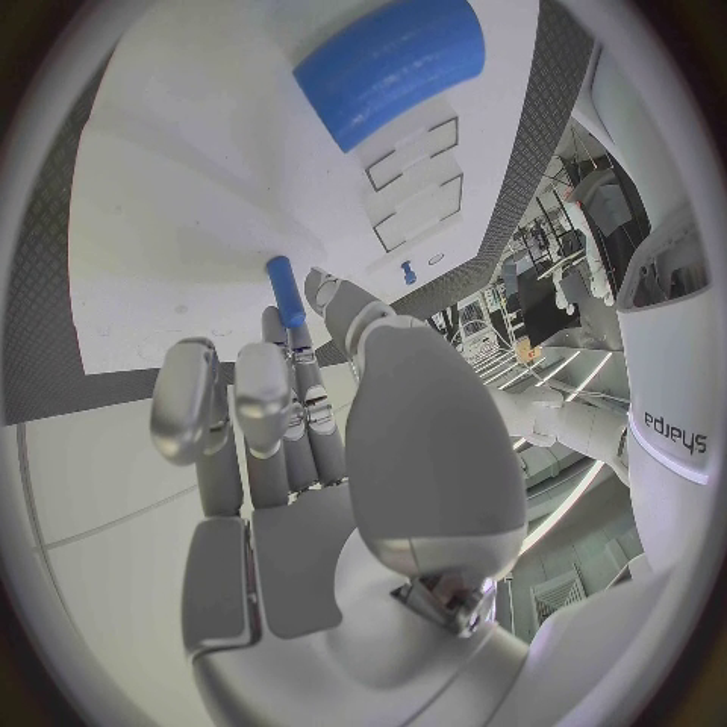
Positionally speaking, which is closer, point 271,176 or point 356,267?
point 271,176

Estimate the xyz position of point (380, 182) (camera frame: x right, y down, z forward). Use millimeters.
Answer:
(16, -90, 108)

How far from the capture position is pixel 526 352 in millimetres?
2752

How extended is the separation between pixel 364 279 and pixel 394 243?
0.059m

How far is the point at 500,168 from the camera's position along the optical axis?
0.119 meters

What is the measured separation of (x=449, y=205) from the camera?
145mm

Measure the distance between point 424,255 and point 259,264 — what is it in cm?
18.2

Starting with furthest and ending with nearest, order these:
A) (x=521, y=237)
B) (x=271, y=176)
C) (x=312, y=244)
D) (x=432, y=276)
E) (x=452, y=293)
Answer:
(x=521, y=237), (x=452, y=293), (x=432, y=276), (x=312, y=244), (x=271, y=176)

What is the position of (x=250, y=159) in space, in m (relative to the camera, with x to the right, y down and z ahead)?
(-0.050, -0.077, 0.070)

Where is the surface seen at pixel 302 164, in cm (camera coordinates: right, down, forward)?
(-2.8, -8.2, 8.4)

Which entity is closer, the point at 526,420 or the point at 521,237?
the point at 526,420

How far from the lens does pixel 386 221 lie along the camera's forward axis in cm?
14.5

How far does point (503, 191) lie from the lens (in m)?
0.154

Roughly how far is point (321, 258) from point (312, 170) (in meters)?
0.074

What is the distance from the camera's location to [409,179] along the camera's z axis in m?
0.110

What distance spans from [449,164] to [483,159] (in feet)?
0.135

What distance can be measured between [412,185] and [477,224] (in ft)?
0.467

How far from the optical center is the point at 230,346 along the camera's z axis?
235mm

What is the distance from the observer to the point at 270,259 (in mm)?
138

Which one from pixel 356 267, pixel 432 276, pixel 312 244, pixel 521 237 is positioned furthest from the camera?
pixel 521 237

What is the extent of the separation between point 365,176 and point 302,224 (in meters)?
0.048

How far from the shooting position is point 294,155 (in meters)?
0.078

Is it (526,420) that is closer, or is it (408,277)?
(408,277)
